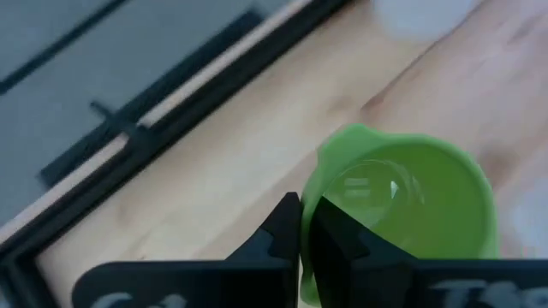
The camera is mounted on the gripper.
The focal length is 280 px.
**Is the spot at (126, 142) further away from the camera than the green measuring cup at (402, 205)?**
Yes.

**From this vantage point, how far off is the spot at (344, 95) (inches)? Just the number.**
10.6

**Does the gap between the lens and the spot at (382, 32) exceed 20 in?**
No.

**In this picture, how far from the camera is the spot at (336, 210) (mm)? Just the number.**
87

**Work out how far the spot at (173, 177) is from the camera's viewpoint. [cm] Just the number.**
25.7

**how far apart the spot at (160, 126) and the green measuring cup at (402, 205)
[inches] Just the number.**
8.6

